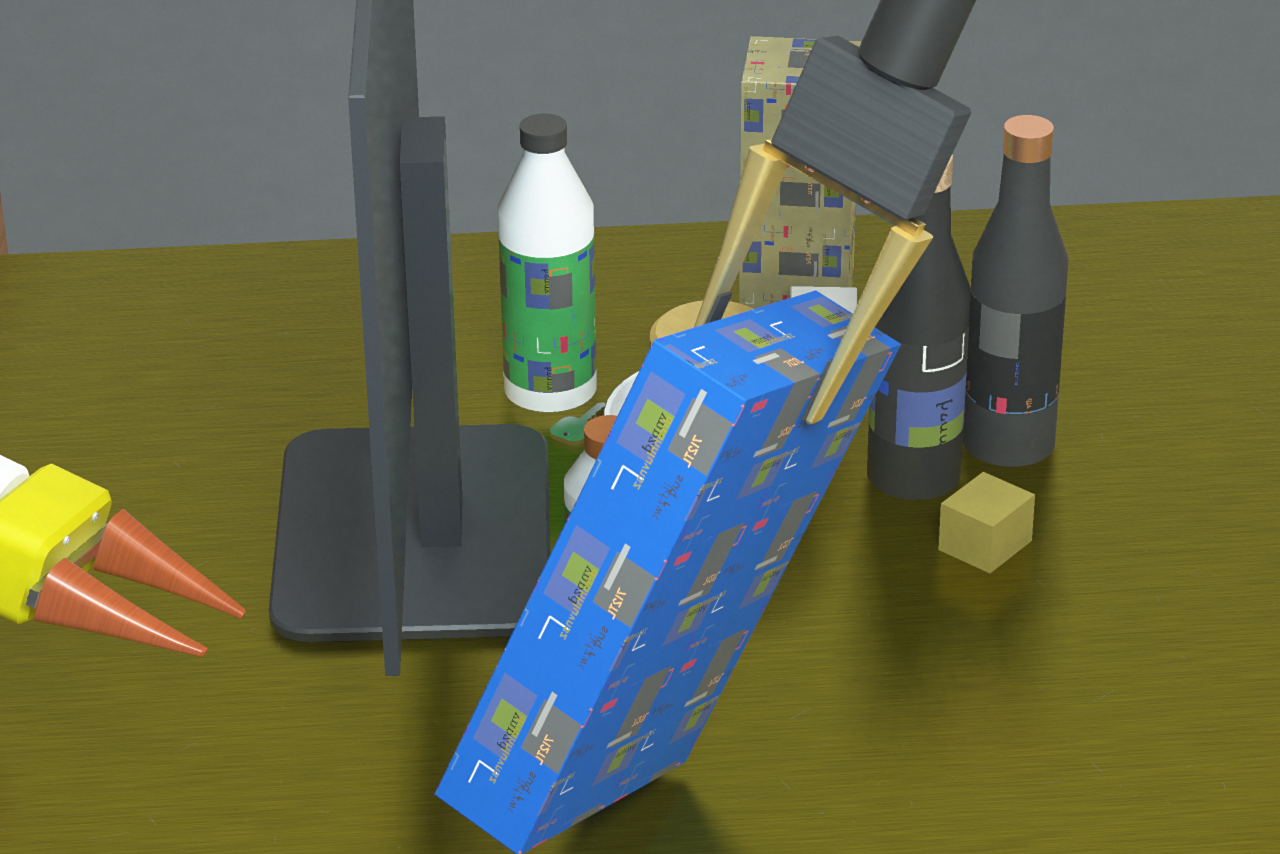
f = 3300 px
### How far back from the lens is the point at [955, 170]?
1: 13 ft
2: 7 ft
1

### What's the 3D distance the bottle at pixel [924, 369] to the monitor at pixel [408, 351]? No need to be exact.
1 ft

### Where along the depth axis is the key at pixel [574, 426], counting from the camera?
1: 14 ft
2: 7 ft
2

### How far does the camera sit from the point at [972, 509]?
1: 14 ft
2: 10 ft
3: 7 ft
3

